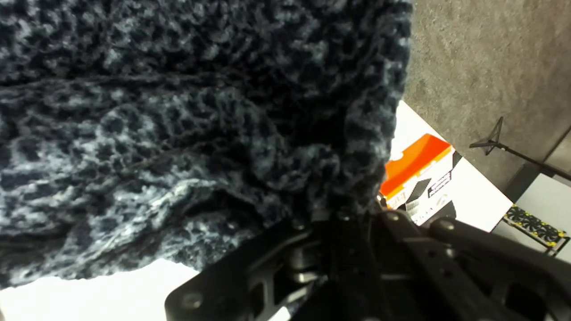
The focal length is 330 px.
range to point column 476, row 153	2.393m
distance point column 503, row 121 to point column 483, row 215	1.869m
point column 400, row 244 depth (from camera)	0.103m
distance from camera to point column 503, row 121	2.442m
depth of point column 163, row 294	0.494m
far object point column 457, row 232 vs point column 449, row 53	Point column 449, row 53
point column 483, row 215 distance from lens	0.956m
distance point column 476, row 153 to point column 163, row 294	2.476m
